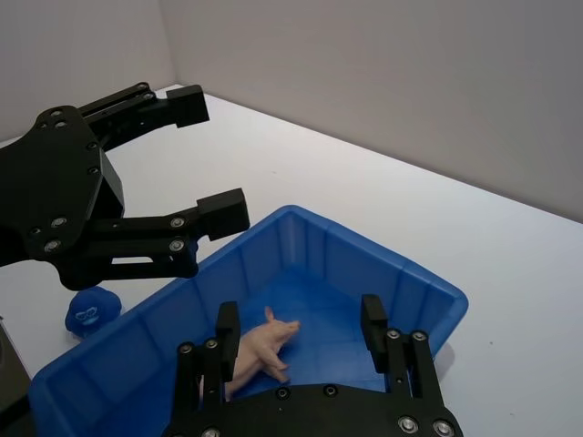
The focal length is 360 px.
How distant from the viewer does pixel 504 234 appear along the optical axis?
0.406m

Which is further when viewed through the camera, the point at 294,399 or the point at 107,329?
the point at 107,329

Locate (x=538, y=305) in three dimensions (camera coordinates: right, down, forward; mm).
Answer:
(232, 80, 330)

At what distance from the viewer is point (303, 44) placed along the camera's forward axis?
56.1 centimetres

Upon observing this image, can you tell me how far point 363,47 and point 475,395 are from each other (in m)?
0.439

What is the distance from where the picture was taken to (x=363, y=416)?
0.105 m

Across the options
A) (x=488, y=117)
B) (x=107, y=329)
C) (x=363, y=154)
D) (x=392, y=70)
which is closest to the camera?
(x=107, y=329)

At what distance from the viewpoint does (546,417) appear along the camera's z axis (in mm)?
257

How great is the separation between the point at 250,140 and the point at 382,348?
50.9 cm

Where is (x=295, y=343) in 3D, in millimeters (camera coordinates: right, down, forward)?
(5, 108, 309)

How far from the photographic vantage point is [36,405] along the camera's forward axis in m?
0.209

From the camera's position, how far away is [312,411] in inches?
4.18

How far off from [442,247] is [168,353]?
0.298 m

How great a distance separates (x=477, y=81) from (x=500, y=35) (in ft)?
0.169

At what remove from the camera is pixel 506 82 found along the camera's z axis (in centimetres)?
40.2

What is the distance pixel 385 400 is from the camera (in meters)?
0.109

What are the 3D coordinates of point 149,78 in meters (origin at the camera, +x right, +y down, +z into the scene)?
(-0.312, -0.314, 0.797)

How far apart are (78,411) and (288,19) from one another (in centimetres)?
56.0

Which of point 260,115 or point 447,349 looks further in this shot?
point 260,115

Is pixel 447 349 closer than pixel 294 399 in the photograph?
No

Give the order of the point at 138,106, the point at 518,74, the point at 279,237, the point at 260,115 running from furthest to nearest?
the point at 260,115 → the point at 518,74 → the point at 279,237 → the point at 138,106

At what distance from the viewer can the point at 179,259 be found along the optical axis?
0.135 m

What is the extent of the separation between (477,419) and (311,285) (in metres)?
0.170
